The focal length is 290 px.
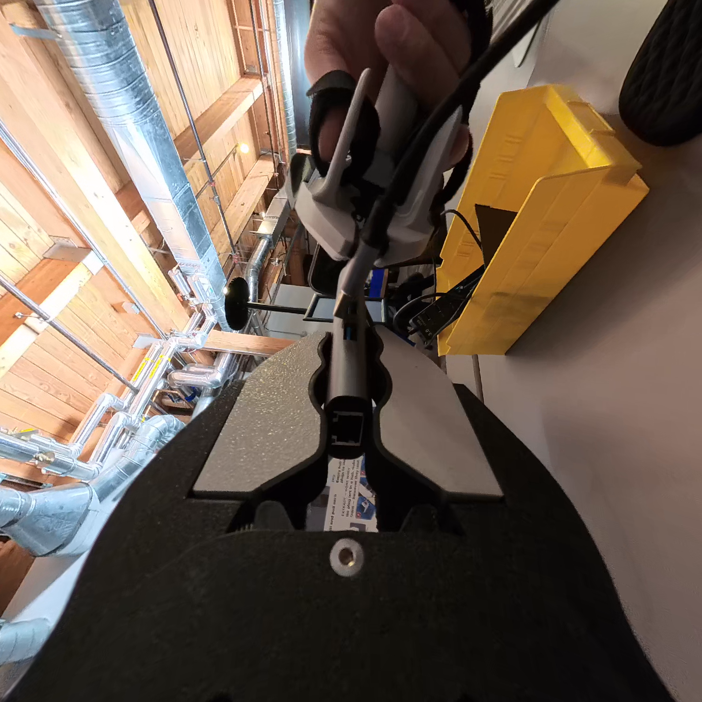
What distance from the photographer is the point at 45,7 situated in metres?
1.536

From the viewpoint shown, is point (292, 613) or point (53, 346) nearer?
point (292, 613)

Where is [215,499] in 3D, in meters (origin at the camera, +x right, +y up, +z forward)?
(-0.028, -0.031, 0.062)

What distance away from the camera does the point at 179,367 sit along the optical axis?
375.9cm

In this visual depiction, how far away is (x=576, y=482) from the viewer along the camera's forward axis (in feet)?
0.961

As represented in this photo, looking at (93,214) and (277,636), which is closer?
(277,636)

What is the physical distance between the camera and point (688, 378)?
0.206 meters

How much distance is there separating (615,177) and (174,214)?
3023 millimetres

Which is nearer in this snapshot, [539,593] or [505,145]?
[539,593]

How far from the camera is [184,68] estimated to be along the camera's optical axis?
353.4 cm

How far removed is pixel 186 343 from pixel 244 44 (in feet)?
16.379

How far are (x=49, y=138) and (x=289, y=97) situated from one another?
4528 mm

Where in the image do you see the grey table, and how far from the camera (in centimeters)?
[592,475], 27.5 centimeters

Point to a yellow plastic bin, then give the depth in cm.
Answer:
(539, 227), 28.2 cm

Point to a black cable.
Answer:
(448,110)

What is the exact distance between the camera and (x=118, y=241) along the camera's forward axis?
2.273 meters

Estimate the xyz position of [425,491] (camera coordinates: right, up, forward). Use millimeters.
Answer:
(16, -31, 64)

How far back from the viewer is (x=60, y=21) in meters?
1.572

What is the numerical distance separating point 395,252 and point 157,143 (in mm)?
2890

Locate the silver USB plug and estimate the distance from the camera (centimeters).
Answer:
(342,302), 11.8 centimeters

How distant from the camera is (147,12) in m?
2.829
